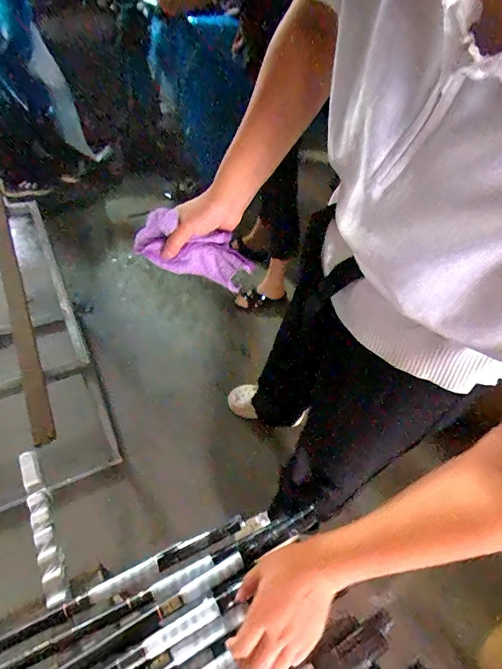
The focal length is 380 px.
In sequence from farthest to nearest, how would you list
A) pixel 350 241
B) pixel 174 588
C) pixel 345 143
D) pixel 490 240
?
pixel 174 588
pixel 350 241
pixel 345 143
pixel 490 240

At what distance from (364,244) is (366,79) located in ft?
0.395

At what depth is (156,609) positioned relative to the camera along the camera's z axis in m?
0.447

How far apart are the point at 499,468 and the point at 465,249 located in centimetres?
18.6

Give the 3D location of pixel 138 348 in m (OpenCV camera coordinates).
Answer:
(-0.397, 0.051, 1.331)

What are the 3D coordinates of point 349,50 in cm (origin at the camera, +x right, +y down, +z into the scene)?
(6.9, -20.0, 26.6)

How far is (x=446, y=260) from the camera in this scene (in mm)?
243

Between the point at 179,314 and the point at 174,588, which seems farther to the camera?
the point at 179,314

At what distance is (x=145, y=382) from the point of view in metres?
1.329

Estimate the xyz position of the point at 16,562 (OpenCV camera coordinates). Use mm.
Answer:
(-637, 620, 1027)

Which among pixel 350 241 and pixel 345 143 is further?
pixel 350 241

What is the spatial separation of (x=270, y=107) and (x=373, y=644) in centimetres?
62.9

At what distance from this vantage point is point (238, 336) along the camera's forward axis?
1.470m

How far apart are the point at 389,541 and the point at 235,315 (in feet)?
3.839

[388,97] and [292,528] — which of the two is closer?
[388,97]

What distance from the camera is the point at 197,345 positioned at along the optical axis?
143.5 centimetres

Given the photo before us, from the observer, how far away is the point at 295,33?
1.309ft

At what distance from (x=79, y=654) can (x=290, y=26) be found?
2.344 ft

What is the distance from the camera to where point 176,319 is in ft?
4.635

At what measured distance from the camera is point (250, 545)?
0.501 metres

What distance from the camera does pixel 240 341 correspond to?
147.7cm

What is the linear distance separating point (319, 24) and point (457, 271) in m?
0.331

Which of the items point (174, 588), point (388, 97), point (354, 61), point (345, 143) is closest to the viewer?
point (388, 97)
